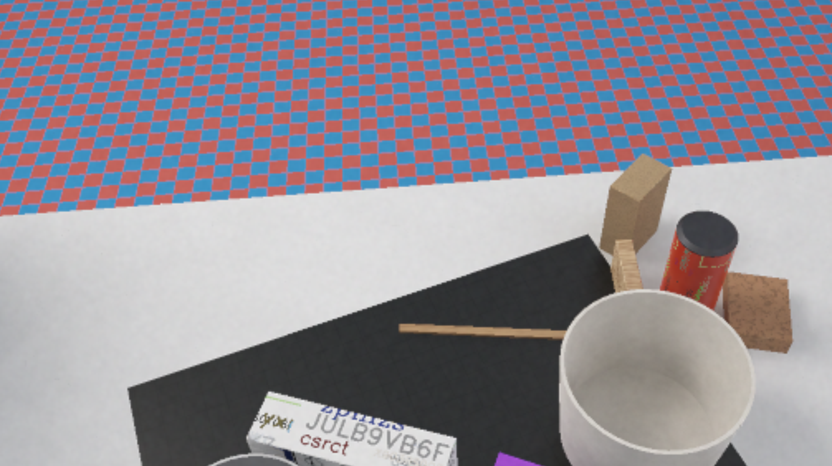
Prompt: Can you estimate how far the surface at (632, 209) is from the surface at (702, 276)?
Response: 0.111 m

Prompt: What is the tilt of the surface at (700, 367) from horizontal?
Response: 85°

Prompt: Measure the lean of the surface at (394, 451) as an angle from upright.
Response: 90°

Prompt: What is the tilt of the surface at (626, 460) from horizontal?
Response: 86°

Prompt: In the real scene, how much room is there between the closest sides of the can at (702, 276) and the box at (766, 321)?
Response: 0.015 m

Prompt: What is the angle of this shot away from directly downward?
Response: 41°

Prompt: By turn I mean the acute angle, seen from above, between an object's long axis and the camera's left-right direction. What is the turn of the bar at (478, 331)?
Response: 5°

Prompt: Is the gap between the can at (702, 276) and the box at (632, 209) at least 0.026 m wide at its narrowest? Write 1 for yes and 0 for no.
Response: 1

